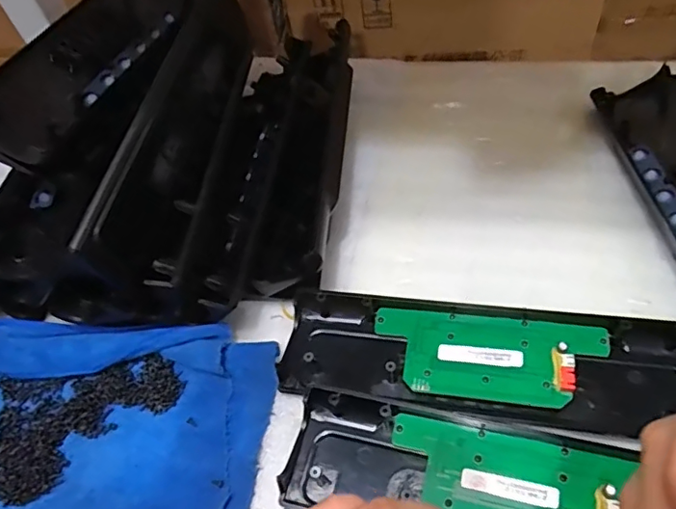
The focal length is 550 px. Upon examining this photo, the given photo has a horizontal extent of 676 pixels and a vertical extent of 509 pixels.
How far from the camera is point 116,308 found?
357 millimetres

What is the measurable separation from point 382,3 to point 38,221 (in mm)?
779

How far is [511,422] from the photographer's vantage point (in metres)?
0.303

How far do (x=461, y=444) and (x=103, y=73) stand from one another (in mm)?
344

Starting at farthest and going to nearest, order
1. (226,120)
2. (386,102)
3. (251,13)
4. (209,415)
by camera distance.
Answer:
1. (251,13)
2. (386,102)
3. (226,120)
4. (209,415)

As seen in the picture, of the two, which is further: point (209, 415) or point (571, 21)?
point (571, 21)

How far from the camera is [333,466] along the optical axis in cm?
30.7

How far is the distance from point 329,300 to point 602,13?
0.857 meters

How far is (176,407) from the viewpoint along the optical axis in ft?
1.120

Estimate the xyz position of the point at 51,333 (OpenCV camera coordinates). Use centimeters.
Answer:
(-19.8, 5.5, 38.0)

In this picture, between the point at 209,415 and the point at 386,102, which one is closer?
the point at 209,415

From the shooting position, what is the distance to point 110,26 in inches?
16.26

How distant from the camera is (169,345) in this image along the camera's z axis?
0.357 metres

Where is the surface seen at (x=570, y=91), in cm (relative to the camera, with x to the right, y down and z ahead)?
(19.5, -13.6, 46.3)

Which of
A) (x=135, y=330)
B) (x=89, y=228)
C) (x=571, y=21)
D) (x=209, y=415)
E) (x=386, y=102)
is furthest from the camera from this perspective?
(x=571, y=21)

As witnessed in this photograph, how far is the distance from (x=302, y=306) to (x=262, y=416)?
0.250 ft

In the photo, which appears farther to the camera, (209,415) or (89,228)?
(209,415)

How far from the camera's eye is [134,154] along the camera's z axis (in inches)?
13.05

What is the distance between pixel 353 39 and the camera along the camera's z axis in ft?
3.420

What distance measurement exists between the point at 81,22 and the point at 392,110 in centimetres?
25.3

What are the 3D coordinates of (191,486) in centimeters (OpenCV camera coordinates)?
(-8.4, 13.3, 31.0)

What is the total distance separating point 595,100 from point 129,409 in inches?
16.45

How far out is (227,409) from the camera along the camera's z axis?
0.335m
